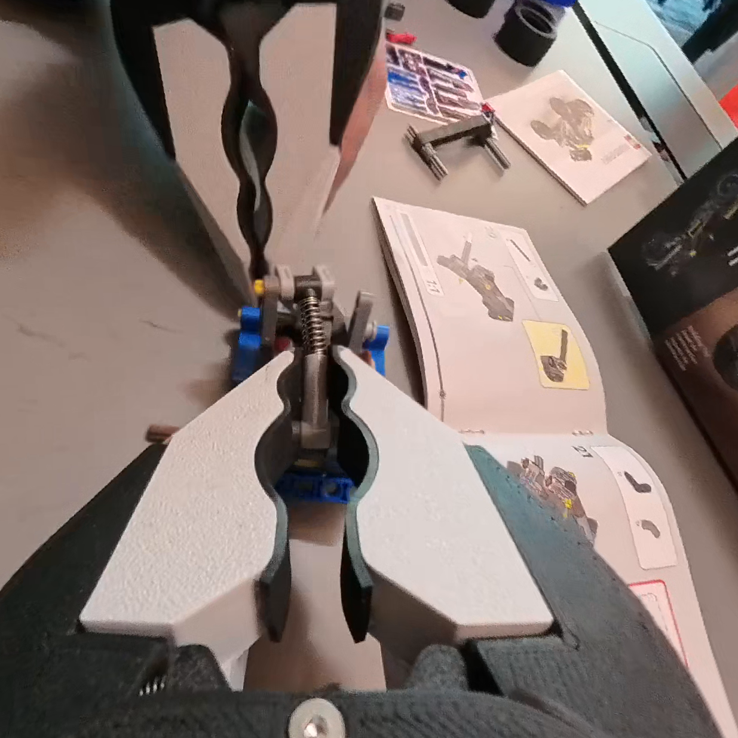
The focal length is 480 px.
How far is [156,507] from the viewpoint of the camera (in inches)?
2.97

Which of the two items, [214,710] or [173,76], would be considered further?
[173,76]

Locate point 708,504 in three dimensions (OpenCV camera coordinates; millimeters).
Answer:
(165, 68, 255)

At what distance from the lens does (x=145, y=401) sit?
157mm

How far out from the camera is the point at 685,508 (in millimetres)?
247

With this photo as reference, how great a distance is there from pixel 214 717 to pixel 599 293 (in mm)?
314

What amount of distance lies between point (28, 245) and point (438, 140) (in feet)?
0.76

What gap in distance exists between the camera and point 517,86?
406 millimetres

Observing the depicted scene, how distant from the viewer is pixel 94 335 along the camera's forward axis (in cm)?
16.0

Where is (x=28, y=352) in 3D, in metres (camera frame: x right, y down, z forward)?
(-0.113, -0.005, 0.147)

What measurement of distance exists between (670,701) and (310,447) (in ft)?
0.31

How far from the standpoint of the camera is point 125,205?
0.19 meters

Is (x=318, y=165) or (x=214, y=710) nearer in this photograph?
(x=214, y=710)

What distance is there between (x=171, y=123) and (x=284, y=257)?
0.197 ft

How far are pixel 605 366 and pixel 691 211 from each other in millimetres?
95

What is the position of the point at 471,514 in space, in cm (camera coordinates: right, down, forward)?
(1.6, 2.4, 8.1)

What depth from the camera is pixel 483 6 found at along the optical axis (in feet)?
1.42

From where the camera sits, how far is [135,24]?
161mm

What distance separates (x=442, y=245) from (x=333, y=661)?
19.9 cm

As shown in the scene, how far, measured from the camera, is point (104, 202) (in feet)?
0.62
